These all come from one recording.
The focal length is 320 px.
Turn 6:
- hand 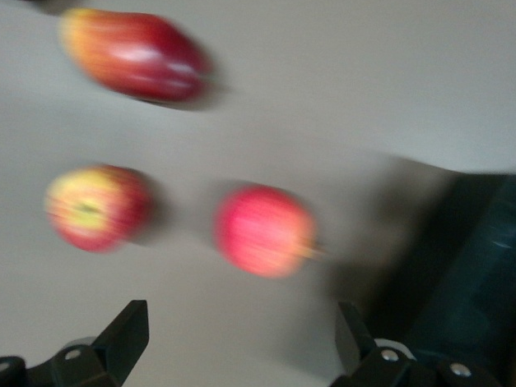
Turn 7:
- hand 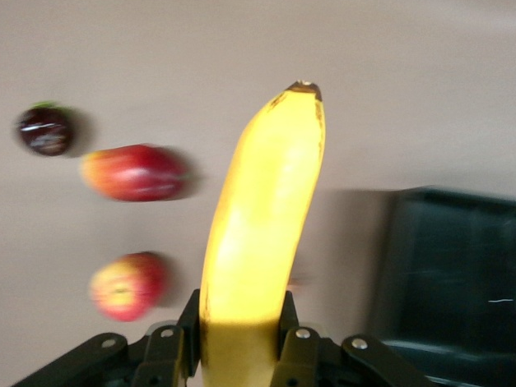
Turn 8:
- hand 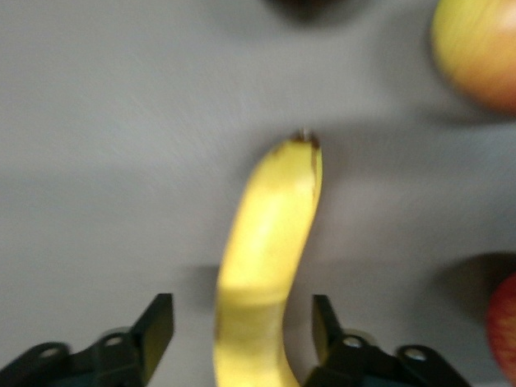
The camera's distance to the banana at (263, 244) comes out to 150 millimetres.
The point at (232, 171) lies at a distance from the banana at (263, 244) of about 49 millimetres.
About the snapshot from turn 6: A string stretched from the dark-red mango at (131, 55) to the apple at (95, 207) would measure 120 millimetres.
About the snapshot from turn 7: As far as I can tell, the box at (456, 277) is 363 millimetres from the camera.
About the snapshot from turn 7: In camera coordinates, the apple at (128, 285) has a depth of 346 millimetres.
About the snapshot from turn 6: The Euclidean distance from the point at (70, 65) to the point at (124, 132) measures 77 millimetres.
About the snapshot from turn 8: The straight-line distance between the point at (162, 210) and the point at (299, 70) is 108 millimetres.
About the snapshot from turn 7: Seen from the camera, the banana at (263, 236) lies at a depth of 121 millimetres.
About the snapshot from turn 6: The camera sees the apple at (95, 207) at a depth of 252 millimetres.
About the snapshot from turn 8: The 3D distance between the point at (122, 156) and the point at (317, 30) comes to 127 millimetres.
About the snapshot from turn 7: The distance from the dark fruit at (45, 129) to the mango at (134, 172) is 120 millimetres.
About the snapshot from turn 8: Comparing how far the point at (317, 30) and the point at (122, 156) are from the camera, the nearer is the point at (317, 30).
